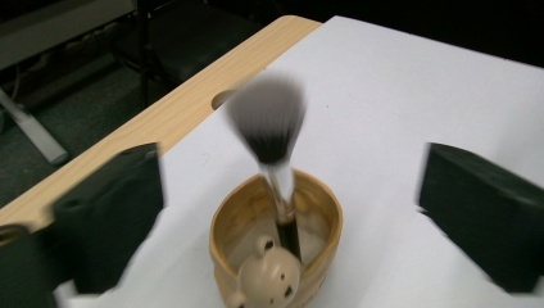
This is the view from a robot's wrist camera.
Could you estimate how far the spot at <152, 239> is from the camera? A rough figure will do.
Depth: 23cm.
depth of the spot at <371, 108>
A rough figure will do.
Roughly 32cm.
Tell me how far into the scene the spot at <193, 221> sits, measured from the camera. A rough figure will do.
24cm or so.
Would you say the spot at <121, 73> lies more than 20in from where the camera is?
yes
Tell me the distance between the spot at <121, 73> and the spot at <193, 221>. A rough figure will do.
It's about 151cm.
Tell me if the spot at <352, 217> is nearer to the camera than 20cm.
no
